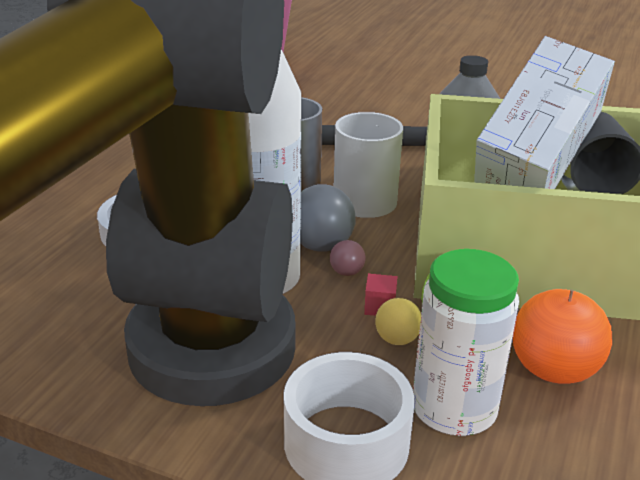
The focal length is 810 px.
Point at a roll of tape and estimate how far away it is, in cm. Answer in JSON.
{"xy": [349, 390], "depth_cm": 62.3}
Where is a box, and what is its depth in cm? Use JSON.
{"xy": [543, 117], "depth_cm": 68.9}
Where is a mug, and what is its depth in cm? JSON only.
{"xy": [368, 161], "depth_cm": 83.5}
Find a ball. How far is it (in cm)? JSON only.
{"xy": [347, 258], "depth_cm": 75.9}
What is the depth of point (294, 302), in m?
0.744
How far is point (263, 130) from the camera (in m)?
0.657
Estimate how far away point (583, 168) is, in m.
0.798
